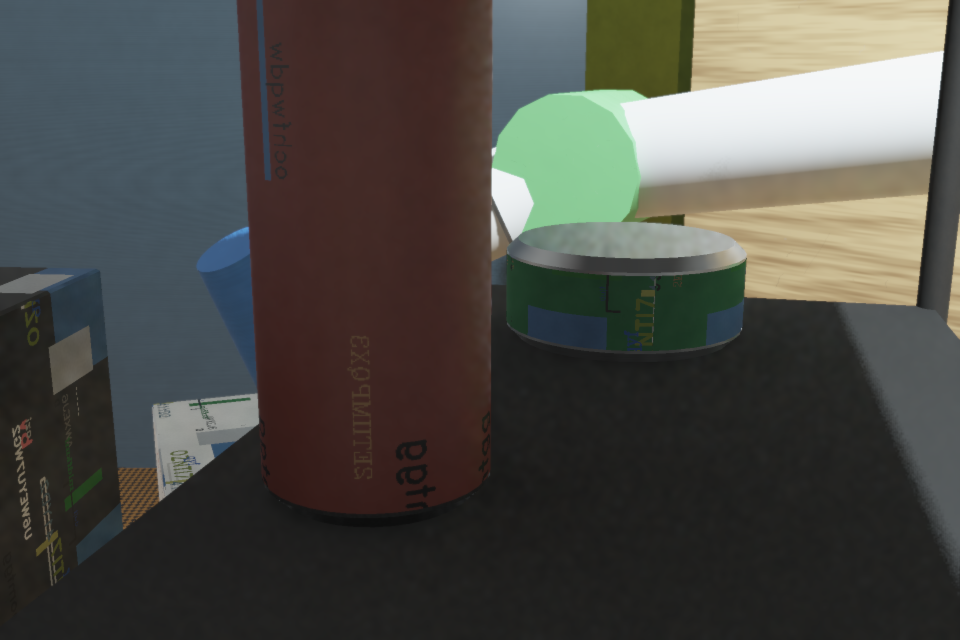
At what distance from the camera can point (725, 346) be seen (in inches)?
14.33

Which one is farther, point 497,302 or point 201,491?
point 497,302

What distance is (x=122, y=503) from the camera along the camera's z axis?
8.224 feet

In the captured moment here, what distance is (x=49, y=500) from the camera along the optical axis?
27.6 centimetres

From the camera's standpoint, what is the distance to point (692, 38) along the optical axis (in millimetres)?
2304

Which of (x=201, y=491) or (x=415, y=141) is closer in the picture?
(x=415, y=141)

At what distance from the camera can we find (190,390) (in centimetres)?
267.0

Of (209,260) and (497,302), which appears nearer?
(497,302)

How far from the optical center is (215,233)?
256.9cm

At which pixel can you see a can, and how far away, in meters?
(625, 290), 0.335 meters

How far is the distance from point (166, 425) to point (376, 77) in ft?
1.154

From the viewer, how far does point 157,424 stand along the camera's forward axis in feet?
1.669

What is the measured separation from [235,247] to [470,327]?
510mm

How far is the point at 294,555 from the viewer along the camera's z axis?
0.692 ft

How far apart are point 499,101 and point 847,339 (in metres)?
2.177

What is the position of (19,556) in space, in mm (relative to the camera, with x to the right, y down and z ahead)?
(-116, 59, 261)

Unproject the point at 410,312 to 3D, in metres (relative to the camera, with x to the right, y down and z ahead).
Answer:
(-0.014, -0.002, 0.210)

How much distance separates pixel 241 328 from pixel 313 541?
19.79 inches
